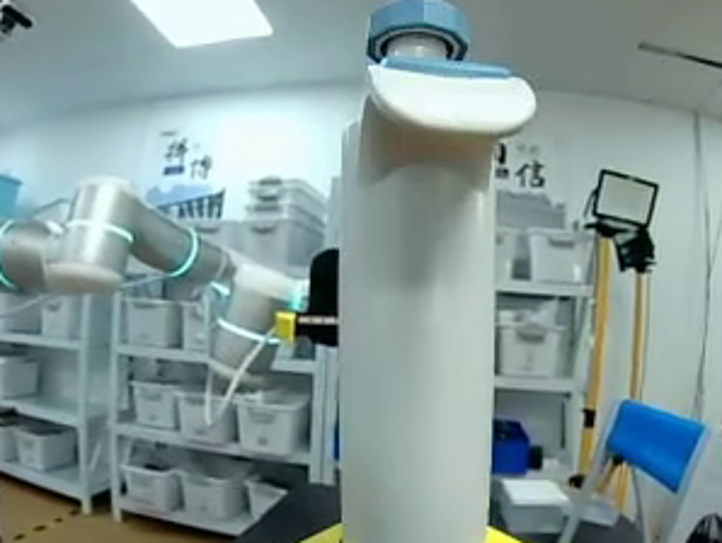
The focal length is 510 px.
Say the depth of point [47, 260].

0.737m.

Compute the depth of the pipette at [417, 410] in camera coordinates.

0.086m.

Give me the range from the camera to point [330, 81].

3.043m.

